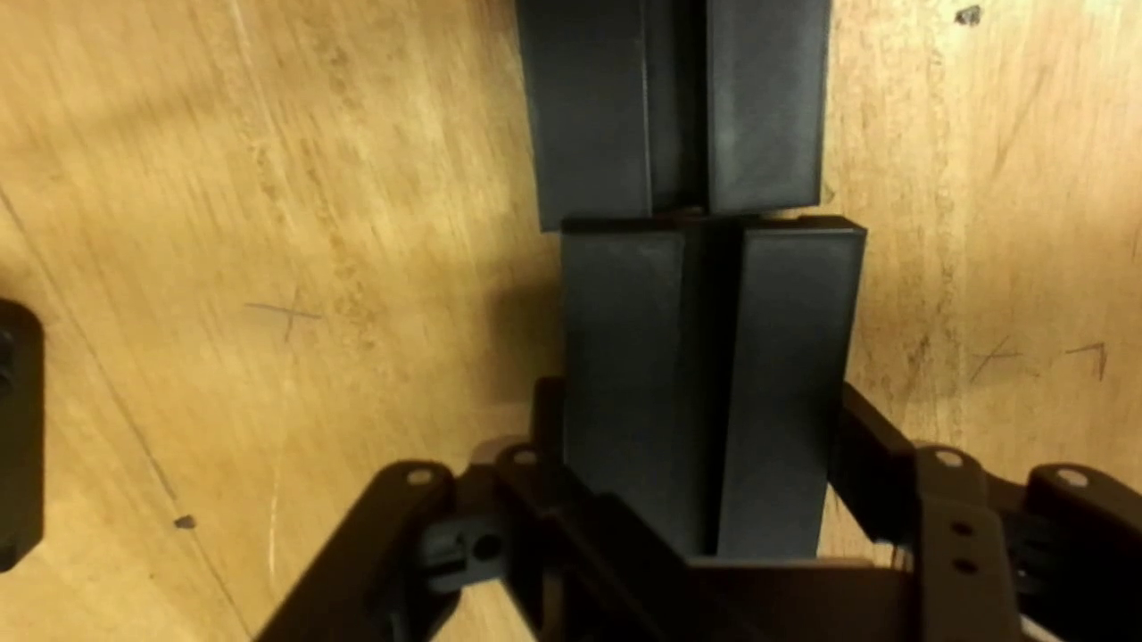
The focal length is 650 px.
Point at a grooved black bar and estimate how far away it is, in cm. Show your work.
Pixel: (767, 34)
Opposite edges: (708, 107), (823, 107)
Span in the image = 823 - 708 = 115 px
Physical span ≈ 2.3 cm
Distance = focal length · physical span / span in the image = 650 · 2.3 / 115 = 13.0 cm
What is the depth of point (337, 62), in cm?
14.7
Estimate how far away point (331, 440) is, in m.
0.184
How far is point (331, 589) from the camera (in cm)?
8.6
